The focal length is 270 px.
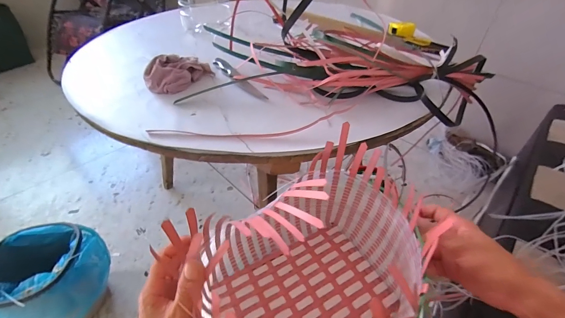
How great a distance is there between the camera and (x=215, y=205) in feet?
3.814

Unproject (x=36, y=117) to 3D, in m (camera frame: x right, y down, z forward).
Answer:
(-1.403, -0.235, 1.559)

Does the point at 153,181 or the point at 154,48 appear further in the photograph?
the point at 153,181

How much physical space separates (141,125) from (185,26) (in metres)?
0.576

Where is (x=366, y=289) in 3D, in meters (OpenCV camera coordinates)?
(0.139, 0.217, 0.454)

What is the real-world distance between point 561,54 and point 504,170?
55.6 centimetres

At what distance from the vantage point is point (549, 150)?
0.928 meters

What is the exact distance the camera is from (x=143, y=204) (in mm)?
1162

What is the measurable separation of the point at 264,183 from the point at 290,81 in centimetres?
26.9

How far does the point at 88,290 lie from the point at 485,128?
166.3 centimetres

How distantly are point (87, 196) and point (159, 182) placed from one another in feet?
1.001

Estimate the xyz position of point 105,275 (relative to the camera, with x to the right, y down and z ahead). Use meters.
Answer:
(-0.505, 0.333, 0.782)

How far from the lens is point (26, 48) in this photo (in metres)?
2.072

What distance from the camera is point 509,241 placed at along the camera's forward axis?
0.631 metres

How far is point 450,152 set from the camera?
1.307 metres

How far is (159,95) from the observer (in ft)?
1.995

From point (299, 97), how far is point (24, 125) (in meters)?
1.722

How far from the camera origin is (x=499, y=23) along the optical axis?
127.9 cm

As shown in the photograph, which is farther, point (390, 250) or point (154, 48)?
point (154, 48)

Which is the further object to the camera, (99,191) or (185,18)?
(99,191)

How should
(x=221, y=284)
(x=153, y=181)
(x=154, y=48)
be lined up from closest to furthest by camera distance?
(x=221, y=284)
(x=154, y=48)
(x=153, y=181)

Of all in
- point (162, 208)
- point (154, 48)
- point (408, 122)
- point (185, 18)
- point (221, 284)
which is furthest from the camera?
point (162, 208)

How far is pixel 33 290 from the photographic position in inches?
25.56
